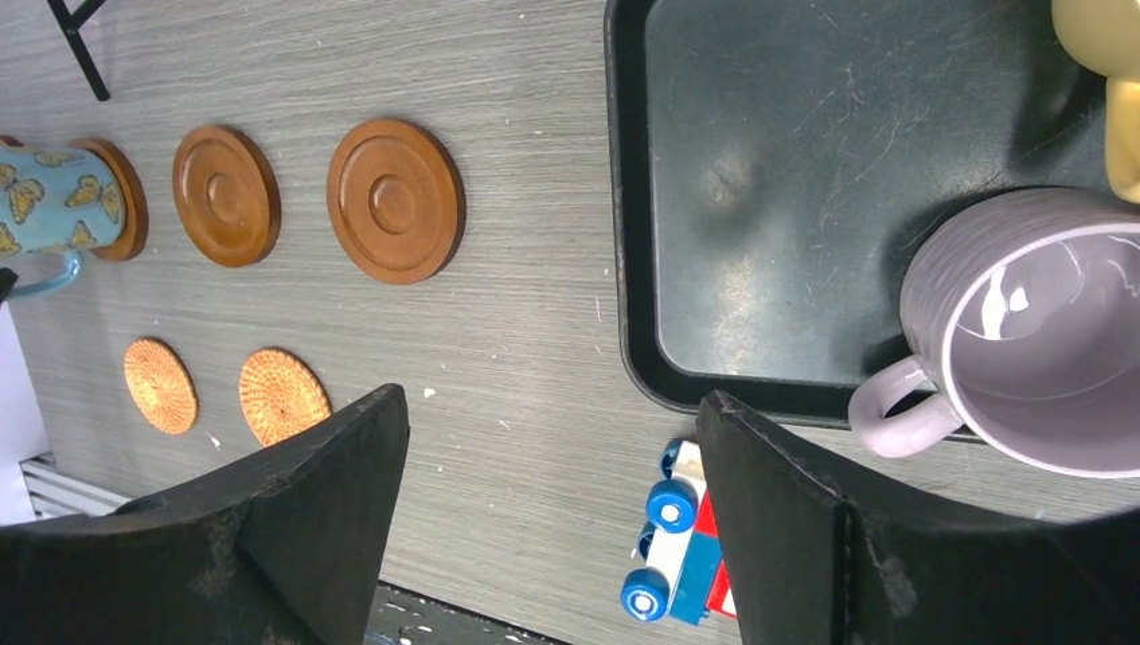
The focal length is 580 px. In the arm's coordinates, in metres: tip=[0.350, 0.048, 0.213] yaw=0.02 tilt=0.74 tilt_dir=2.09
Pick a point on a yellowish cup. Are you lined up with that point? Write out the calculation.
Yellowish cup: at (1082, 34)
Going straight down, the gripper lands at: (699, 285)
Offset right in the picture ≈ 0.136 m
Offset up in the picture ≈ 0.105 m
Picture right, in the arm's axes = (cos(yaw), sin(yaw)) = (cos(0.02), sin(0.02)) = (1.000, 0.020)
Picture up, in the arm's axes = (-sin(yaw), cos(yaw)) = (-0.020, 1.000)
Move = offset right · picture right + offset up · picture up = 0.136 · (1.000, 0.020) + 0.105 · (-0.020, 1.000) = (0.134, 0.108) m
Goal = tip + move = (0.350, 0.048) + (0.134, 0.108) = (0.484, 0.156) m
Length of the move = √(0.134² + 0.108²) = 0.172 m
Lined up (within 0.02 m)? 0.172 ≥ 0.02, so no
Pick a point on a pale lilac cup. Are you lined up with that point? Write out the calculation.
Pale lilac cup: at (1019, 301)
Going straight down, the gripper lands at: (699, 285)
Offset right in the picture ≈ 0.149 m
Offset up in the picture ≈ 0.003 m
Picture right, in the arm's axes = (cos(yaw), sin(yaw)) = (cos(0.02), sin(0.02)) = (1.000, 0.020)
Picture up, in the arm's axes = (-sin(yaw), cos(yaw)) = (-0.020, 1.000)
Move = offset right · picture right + offset up · picture up = 0.149 · (1.000, 0.020) + 0.003 · (-0.020, 1.000) = (0.149, 0.006) m
Goal = tip + move = (0.350, 0.048) + (0.149, 0.006) = (0.499, 0.054) m
Length of the move = √(0.149² + 0.006²) = 0.149 m
Lined up (within 0.02 m)? 0.149 ≥ 0.02, so no
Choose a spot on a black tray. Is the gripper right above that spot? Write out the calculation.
Black tray: at (824, 120)
Going straight down, the gripper lands at: (699, 285)
Offset right in the picture ≈ 0.057 m
Offset up in the picture ≈ 0.086 m
Picture right, in the arm's axes = (cos(yaw), sin(yaw)) = (cos(0.02), sin(0.02)) = (1.000, 0.020)
Picture up, in the arm's axes = (-sin(yaw), cos(yaw)) = (-0.020, 1.000)
Move = offset right · picture right + offset up · picture up = 0.057 · (1.000, 0.020) + 0.086 · (-0.020, 1.000) = (0.055, 0.087) m
Goal = tip + move = (0.350, 0.048) + (0.055, 0.087) = (0.405, 0.135) m
Length of the move = √(0.055² + 0.087²) = 0.103 m
Lined up (within 0.02 m)? 0.103 ≥ 0.02, so no
